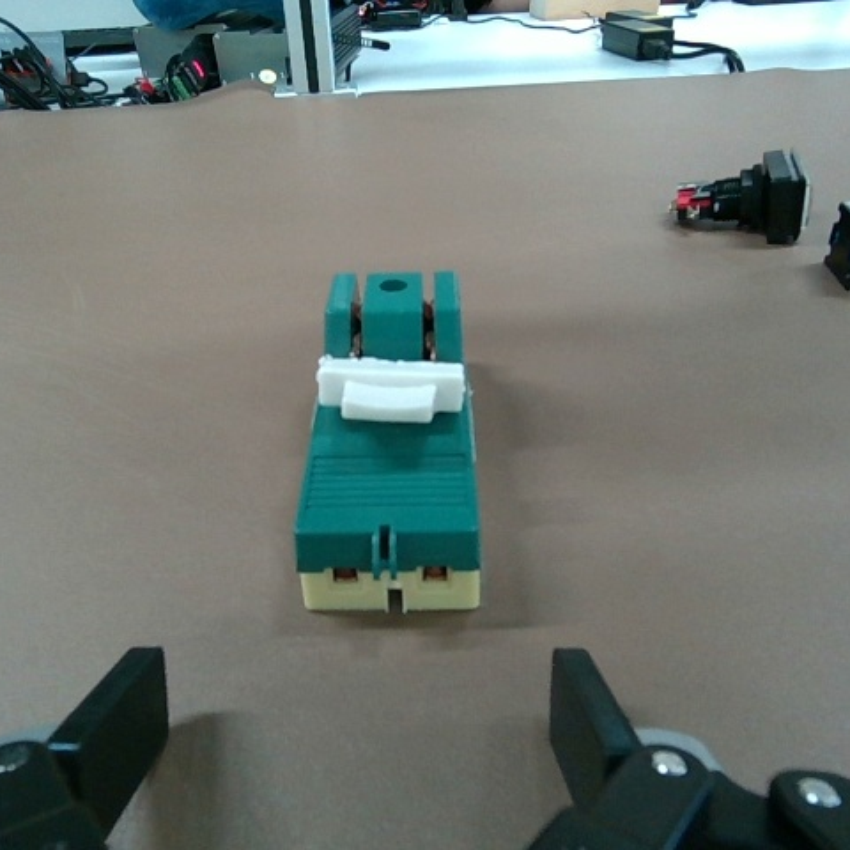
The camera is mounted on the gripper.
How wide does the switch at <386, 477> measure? Just about 0.043m.
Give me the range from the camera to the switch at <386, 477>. Maybe 0.169m.
